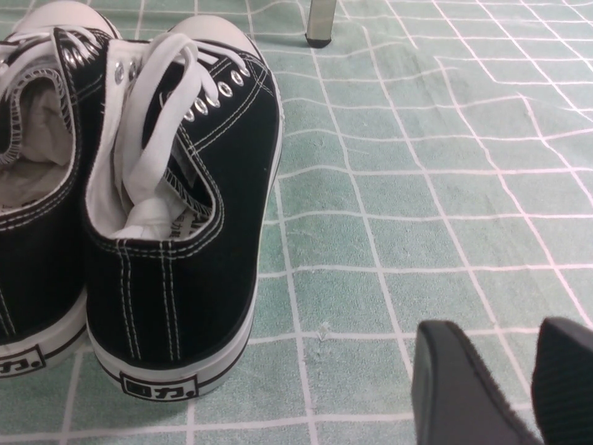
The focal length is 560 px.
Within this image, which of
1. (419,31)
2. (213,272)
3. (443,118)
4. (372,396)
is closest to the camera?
(213,272)

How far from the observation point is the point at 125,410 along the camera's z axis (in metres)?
0.23

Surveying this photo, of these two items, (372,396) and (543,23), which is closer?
(372,396)

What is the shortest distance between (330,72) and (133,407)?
0.33 meters

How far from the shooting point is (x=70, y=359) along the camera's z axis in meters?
0.25

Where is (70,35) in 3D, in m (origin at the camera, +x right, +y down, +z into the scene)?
(-0.090, -0.074, 0.222)

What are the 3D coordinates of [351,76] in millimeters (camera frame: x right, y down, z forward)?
(46, -122, 475)

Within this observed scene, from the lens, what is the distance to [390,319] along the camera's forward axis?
11.07 inches

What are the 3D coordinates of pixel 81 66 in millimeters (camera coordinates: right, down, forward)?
(-84, -61, 218)

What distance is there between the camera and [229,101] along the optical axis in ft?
0.72

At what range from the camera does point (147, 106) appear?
0.20 m

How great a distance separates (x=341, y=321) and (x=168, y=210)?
0.363ft

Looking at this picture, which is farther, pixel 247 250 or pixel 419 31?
pixel 419 31

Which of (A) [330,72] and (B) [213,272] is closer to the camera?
(B) [213,272]

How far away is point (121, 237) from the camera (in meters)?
0.19

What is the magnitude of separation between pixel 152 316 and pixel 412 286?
15.5cm

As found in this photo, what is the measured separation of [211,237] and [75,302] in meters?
0.08

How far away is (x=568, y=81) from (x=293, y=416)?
1.328ft

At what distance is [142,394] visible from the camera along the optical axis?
0.718 ft

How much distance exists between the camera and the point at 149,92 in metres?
0.20

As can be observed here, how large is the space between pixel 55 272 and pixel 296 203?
0.17 m

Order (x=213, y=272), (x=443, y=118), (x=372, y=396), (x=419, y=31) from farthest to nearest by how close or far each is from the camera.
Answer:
(x=419, y=31), (x=443, y=118), (x=372, y=396), (x=213, y=272)

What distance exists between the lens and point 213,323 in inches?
8.06
